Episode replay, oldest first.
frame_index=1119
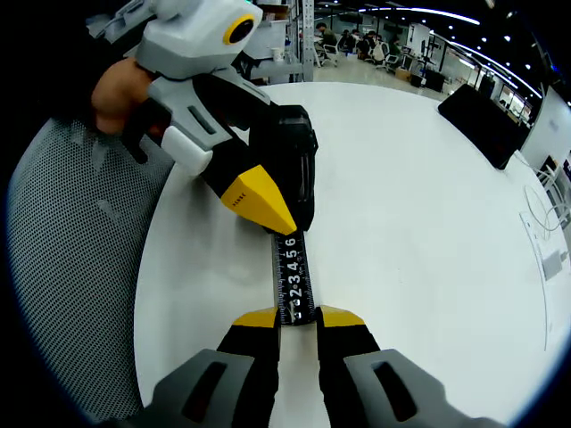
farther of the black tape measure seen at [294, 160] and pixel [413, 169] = pixel [413, 169]
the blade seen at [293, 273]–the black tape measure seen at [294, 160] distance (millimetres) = 76
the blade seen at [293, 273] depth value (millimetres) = 130
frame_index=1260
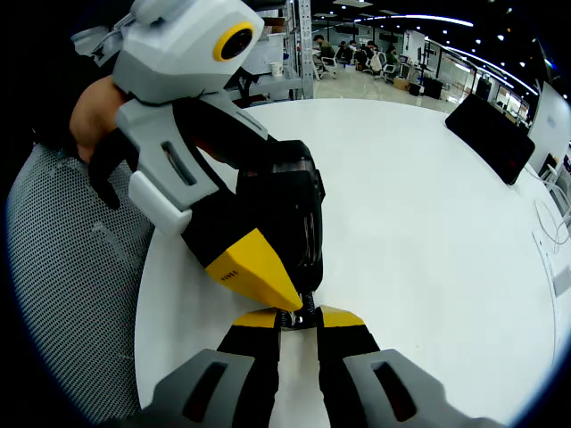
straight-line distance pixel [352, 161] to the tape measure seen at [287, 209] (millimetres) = 171
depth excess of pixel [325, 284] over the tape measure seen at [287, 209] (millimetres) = 49
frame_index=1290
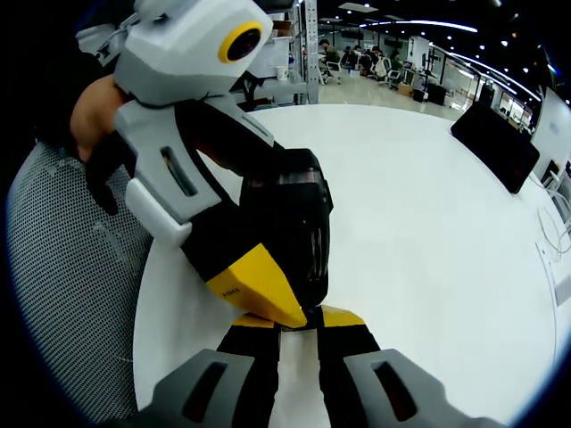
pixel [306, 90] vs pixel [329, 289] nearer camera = pixel [329, 289]
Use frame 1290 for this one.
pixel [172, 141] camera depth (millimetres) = 65
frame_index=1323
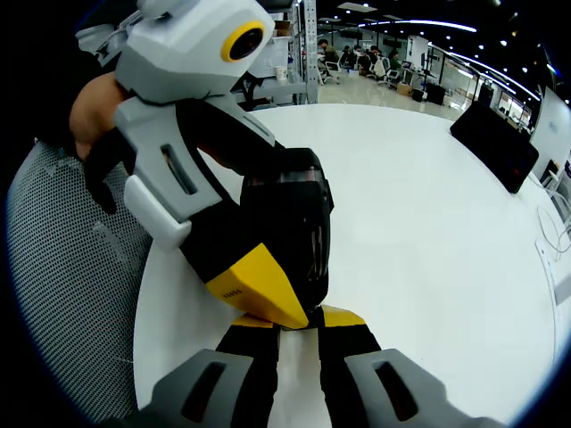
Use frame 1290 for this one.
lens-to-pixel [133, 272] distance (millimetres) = 155
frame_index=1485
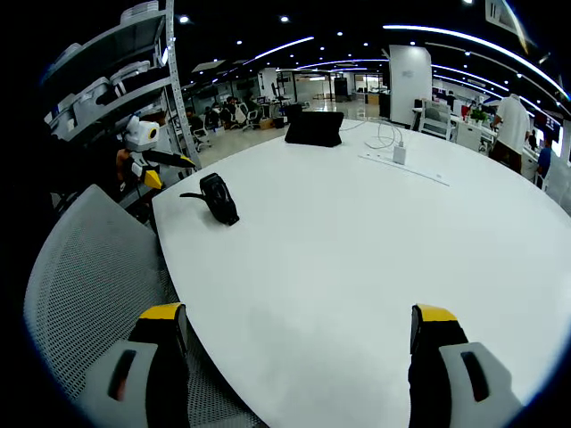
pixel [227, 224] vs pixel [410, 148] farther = pixel [410, 148]
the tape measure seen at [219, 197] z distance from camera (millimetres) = 337
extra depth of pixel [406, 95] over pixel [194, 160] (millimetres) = 2964
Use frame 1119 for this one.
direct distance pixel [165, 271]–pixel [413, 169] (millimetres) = 298
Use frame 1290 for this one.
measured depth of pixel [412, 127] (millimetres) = 308
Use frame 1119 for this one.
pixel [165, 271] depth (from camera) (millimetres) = 143
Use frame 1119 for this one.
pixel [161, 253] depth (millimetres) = 153
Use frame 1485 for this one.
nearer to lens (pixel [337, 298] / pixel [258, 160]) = pixel [337, 298]
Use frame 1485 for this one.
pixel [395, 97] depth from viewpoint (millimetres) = 4277
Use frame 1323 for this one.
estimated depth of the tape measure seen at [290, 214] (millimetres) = 82
